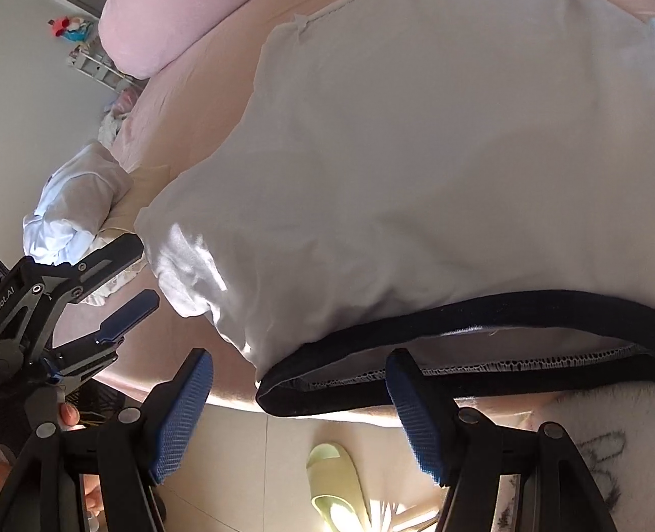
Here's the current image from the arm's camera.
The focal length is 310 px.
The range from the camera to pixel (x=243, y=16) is 557 millimeters.
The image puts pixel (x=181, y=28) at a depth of 658 millimeters.
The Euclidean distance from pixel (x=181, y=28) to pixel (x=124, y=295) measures 840 millimeters.
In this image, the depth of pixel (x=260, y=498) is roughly 611 millimeters.
